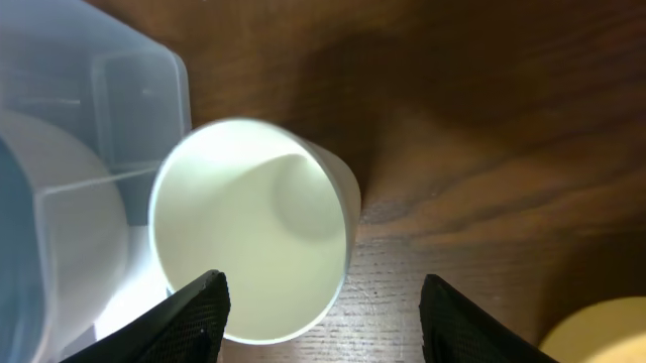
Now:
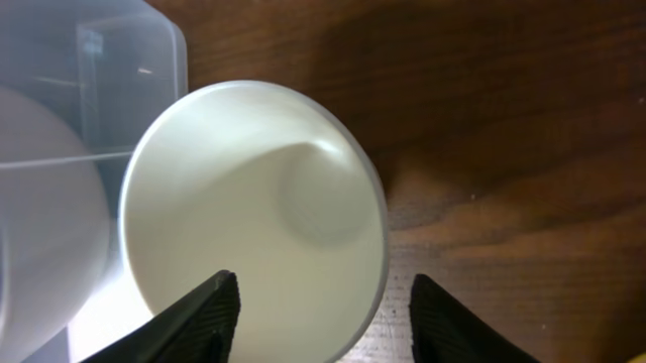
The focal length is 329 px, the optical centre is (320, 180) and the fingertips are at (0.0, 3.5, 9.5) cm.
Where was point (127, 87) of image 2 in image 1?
[138, 111]
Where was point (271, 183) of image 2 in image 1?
[266, 189]
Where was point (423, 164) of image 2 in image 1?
[391, 169]
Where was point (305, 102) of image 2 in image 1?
[287, 133]
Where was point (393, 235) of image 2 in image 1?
[371, 228]
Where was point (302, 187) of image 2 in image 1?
[292, 191]
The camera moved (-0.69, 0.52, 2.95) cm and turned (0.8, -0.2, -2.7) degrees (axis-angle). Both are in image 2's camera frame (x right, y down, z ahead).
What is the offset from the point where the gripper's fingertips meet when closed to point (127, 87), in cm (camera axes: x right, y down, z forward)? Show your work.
In image 1: (138, 111)
Lens distortion: small
With the camera's turn undone = (138, 111) rotated by (-0.8, 0.2, 2.7) degrees = (143, 107)
Disparity in y = 107 − 87 = 20 px
Pixels from centre = 107 − 180 = -73 px
Depth = (focal length × move down − pixels from centre × move ahead) ÷ disparity = (329 × 0.52 − (-73) × 2.95) ÷ 20 = (171.08 − (-215.35)) ÷ 20 = 386.43 ÷ 20 = 19.3 cm
Right of the camera = (x − centre x) × depth ÷ focal length = (127 − 320) × 19.3 ÷ 329 = -11.3 cm
Down from the camera = (y − centre y) × depth ÷ focal length = (87 − 180) × 19.3 ÷ 329 = -5.5 cm
From the fingertips = (right, down, depth) − fingertips = (-11.3, -5.5, 19.3) − (0.0, 3.5, 9.5) = (-11.3, -9.0, 9.8) cm
Between the fingers? no
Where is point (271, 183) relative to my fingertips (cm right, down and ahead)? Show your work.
In image 1: (266, 189)
Lens distortion: small
With the camera's turn undone = (266, 189) rotated by (-0.8, 0.2, 2.7) degrees = (267, 191)
Disparity in y = 191 − 183 = 8 px, too small to triangulate
Depth ≈ 15.6 cm
Right of the camera = (x − centre x) × depth ÷ focal length = (271 − 320) × 15.6 ÷ 329 = -2.3 cm
Down from the camera = (y − centre y) × depth ÷ focal length = (183 − 180) × 15.6 ÷ 329 = 0.1 cm
From the fingertips = (right, down, depth) − fingertips = (-2.3, 0.1, 15.6) − (0.0, 3.5, 9.5) = (-2.3, -3.4, 6.1) cm
Between the fingers? no
